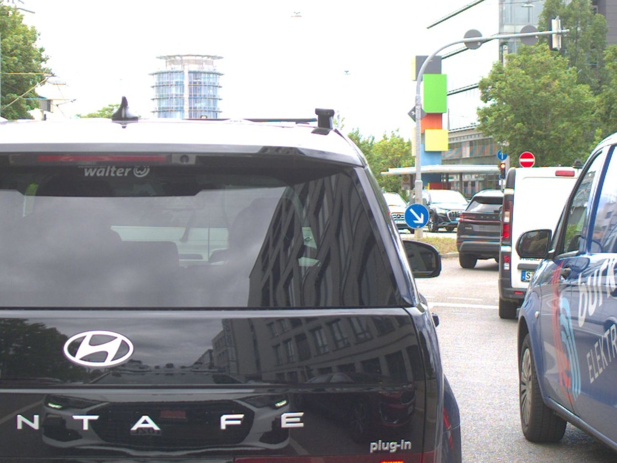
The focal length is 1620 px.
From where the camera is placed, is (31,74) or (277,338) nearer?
(277,338)

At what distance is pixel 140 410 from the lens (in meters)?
3.80

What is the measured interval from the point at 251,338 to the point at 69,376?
46 centimetres

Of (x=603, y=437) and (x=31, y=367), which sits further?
(x=603, y=437)

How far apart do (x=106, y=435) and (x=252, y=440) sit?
354 mm

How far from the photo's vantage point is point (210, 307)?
12.9 feet

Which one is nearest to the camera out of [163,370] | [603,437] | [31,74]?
[163,370]

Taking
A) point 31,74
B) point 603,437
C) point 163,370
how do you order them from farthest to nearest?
point 31,74 > point 603,437 > point 163,370

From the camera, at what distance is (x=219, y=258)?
3793 millimetres

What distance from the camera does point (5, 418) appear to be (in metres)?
3.84

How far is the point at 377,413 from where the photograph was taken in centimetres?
393

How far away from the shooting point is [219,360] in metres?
3.83

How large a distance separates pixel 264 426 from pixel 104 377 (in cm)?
39

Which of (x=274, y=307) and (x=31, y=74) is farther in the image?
(x=31, y=74)

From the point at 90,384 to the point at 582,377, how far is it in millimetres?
4960

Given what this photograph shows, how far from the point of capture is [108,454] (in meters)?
3.84

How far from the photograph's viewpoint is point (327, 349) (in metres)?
3.83

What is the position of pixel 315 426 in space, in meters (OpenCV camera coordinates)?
(0.02, 0.45, 3.81)

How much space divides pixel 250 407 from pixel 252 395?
0.14 feet

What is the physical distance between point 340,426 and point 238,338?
1.04 feet

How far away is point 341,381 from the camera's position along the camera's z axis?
3.80 m

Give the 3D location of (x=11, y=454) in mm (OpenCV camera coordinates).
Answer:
(-683, 508, 3720)

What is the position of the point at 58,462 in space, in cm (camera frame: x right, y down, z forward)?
(-59, 54, 382)
